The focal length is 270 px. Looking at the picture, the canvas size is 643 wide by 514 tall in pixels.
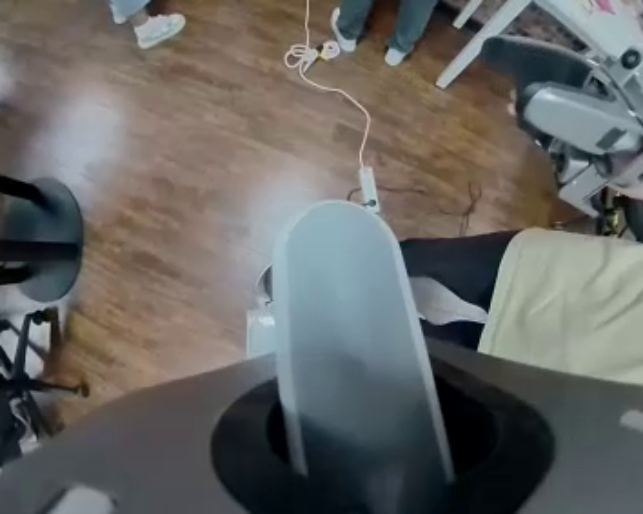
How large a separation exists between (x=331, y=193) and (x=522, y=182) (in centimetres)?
108.9

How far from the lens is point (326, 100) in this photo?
1.120 metres

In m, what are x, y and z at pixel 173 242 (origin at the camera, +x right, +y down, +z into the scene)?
(-0.609, -0.044, 1.097)

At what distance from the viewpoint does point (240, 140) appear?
3.604 ft

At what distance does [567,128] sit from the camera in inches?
4.27

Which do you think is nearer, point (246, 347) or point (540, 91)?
point (540, 91)

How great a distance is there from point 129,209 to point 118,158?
0.235 metres

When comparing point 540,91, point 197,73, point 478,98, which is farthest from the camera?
point 478,98

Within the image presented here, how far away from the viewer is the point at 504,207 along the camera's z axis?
1.234 m

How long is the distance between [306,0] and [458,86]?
0.963 meters

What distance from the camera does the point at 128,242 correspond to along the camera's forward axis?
3.535 ft

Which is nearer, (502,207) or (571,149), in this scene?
(571,149)

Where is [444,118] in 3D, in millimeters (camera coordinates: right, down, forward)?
(613, -694, 1177)

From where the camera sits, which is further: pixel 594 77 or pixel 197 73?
pixel 197 73

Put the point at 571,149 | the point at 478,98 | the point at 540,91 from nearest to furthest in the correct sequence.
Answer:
the point at 540,91 < the point at 571,149 < the point at 478,98

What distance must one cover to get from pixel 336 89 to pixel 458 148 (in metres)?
0.679

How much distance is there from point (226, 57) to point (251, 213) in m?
0.756

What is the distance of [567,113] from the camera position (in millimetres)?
101

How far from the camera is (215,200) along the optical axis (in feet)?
3.621

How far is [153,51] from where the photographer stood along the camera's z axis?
102.4 cm

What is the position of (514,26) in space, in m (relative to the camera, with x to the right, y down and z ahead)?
(1.040, -1.252, 0.934)

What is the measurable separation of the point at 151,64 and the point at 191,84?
25.8cm

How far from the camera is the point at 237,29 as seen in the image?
41.46 inches
